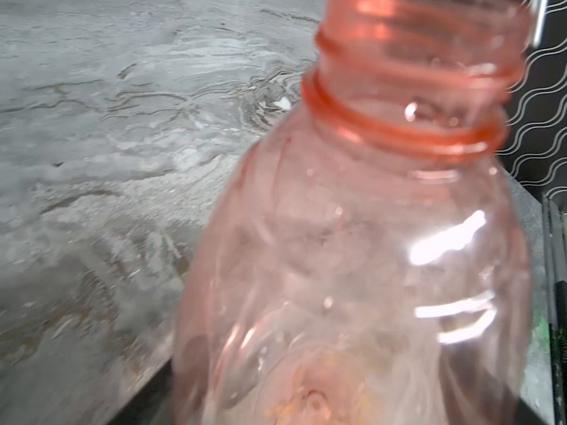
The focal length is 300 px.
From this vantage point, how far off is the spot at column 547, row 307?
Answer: Looks like 342 mm.
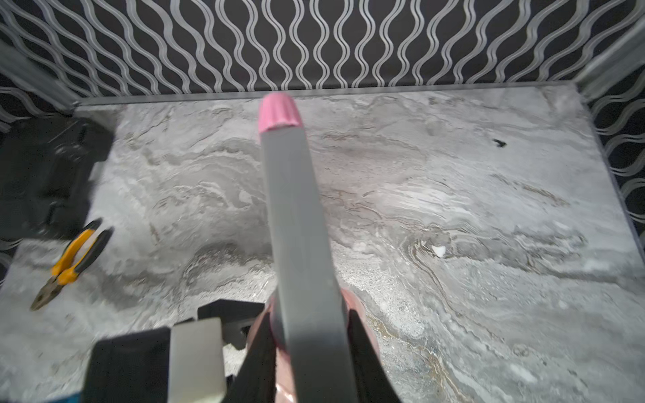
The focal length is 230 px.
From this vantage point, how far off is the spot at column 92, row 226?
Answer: Looks like 438 mm.
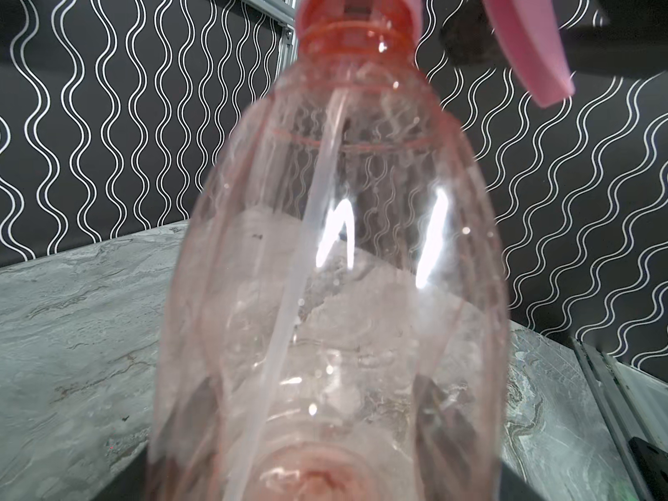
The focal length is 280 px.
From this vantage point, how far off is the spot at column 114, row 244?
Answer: Looks like 399 mm.
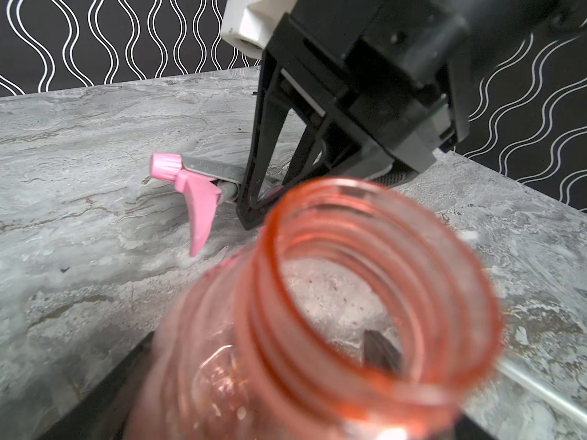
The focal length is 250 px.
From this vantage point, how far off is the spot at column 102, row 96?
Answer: Looks like 279 mm.
